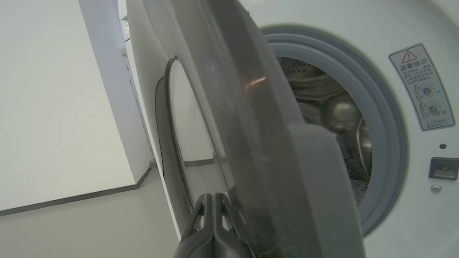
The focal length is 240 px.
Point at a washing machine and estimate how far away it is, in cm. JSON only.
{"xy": [395, 192], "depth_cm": 24.0}
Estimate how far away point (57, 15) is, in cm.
126.3
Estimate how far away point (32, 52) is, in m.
1.291
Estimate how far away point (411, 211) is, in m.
0.236
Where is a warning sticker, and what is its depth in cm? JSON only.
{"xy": [412, 61], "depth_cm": 19.3}
